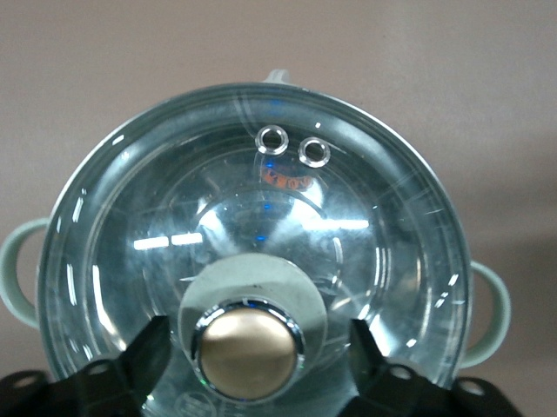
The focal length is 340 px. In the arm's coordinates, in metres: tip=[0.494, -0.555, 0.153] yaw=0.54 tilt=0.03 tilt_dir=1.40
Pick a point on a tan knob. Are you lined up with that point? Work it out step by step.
Tan knob: at (248, 356)
Going straight down, the gripper lands at: (260, 339)
Gap right in the image: about -0.003 m
Gap up in the image: about 0.011 m (measured parallel to the ground, though from here the point appears below the landing spot)
Image right, in the arm's axes = (cos(yaw), sin(yaw)) = (cos(0.54), sin(0.54)) = (0.858, 0.514)
Image up, in the arm's axes = (-sin(yaw), cos(yaw)) = (-0.514, 0.858)
Move = gap right * image right + gap up * image up = -0.003 * (0.858, 0.514) + 0.011 * (-0.514, 0.858) = (-0.008, 0.008) m
New position = tip + move = (0.494, -0.555) + (-0.008, 0.008) = (0.486, -0.547) m
Length of the move = sqrt((-0.008)^2 + 0.008^2) = 0.011 m
Lined up (within 0.02 m)? 0.011 < 0.02, so yes
